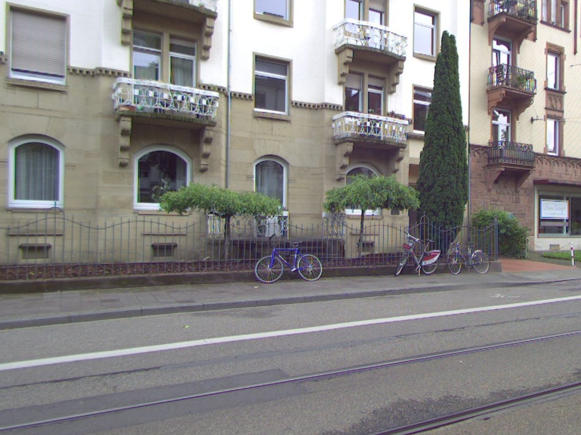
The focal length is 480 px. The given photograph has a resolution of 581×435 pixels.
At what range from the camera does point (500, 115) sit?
1037 inches

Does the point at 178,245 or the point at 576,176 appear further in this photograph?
the point at 576,176

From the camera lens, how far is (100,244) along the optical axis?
15.5 meters

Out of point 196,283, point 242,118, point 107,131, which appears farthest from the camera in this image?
point 242,118

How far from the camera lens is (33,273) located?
9.69 m

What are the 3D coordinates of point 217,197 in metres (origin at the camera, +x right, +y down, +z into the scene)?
(-1.83, -0.50, 12.52)

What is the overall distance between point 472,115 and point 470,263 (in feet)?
35.4

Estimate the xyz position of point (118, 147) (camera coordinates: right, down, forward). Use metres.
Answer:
(-5.20, -2.06, 15.38)

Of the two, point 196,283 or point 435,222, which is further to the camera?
point 435,222

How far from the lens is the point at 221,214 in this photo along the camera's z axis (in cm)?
1459

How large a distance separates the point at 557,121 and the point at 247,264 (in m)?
21.8

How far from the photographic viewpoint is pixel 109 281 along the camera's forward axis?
10103mm

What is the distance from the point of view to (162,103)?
15.1m

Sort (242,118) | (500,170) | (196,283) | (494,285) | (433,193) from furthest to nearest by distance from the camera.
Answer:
1. (500,170)
2. (242,118)
3. (433,193)
4. (494,285)
5. (196,283)

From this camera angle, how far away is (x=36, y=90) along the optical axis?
15.2 m

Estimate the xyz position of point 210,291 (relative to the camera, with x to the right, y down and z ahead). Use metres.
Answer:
(-1.48, 1.34, 9.27)

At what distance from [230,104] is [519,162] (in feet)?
47.1

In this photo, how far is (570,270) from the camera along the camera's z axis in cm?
1431

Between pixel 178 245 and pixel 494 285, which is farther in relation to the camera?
pixel 178 245

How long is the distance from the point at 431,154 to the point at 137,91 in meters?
9.07

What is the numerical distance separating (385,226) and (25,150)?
12.9m

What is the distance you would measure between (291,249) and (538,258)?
9.90m

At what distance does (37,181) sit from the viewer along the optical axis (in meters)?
15.7
